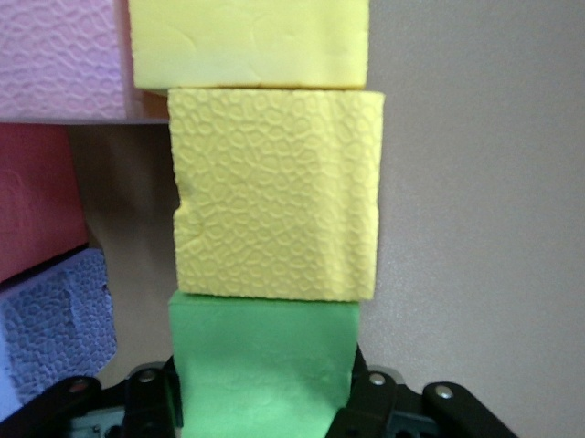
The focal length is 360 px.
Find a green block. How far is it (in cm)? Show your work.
Position in the image: (263, 366)
Edges: (175, 364), (352, 364)
Apparent span = 352 − 175 = 177 px
Actual span ≈ 6.0 cm
Distance from the camera = focal length × actual span / apparent span = 360 × 6.0 / 177 = 12.2 cm
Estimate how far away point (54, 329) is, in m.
0.140
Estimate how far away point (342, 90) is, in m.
0.093
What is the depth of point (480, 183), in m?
0.154
